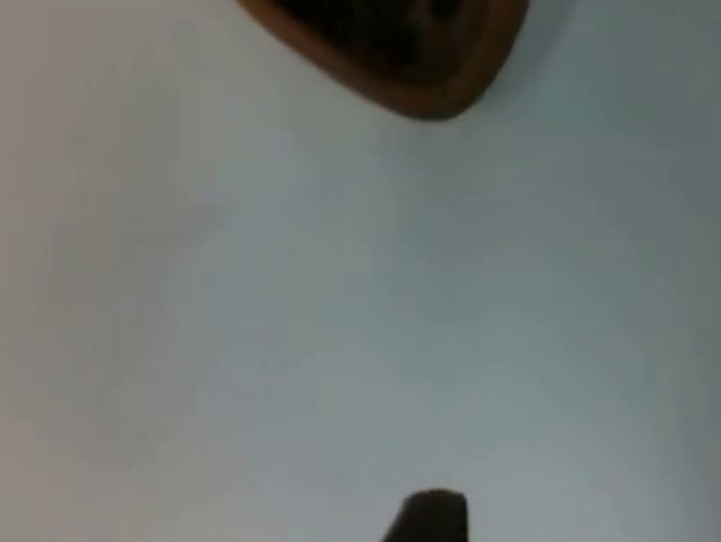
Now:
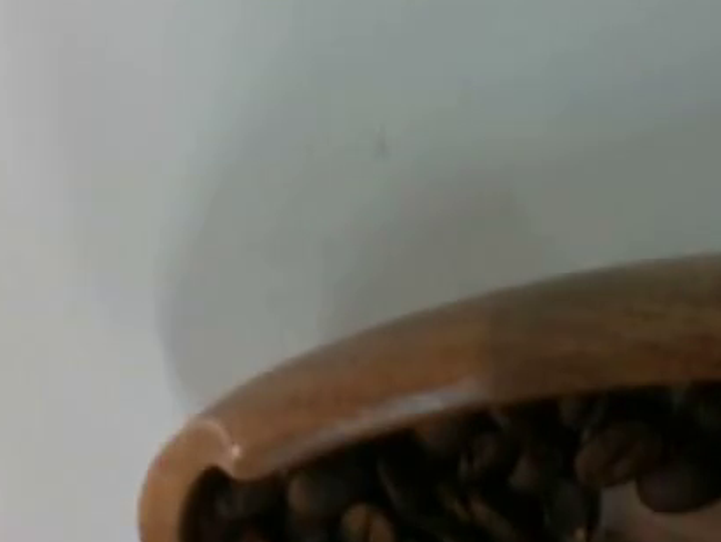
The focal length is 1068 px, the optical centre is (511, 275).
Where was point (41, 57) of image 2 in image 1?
out of view
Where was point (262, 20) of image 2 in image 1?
out of view
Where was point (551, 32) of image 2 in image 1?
out of view
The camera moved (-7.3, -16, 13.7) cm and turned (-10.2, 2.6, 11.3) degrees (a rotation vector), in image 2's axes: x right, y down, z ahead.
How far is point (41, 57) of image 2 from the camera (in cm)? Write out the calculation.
Match in image 1: out of view, so can't triangulate
Depth ≈ 15.4 cm
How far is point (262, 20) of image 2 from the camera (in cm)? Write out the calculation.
Match in image 1: out of view, so can't triangulate
Depth ≈ 15.2 cm
